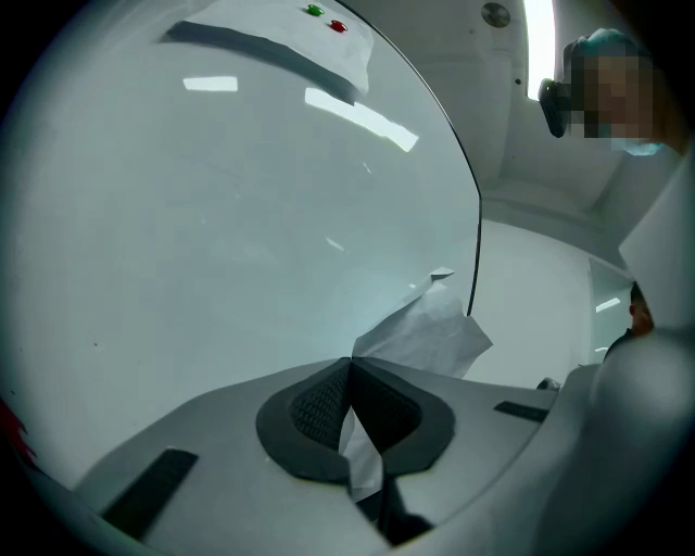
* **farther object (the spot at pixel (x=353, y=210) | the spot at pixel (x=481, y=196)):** The spot at pixel (x=481, y=196).
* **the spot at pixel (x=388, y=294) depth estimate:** 145 mm.
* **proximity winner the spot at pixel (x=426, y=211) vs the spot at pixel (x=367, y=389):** The spot at pixel (x=367, y=389).
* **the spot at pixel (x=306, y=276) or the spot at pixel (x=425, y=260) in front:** The spot at pixel (x=306, y=276).
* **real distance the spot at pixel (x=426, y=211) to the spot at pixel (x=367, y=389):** 202 mm.
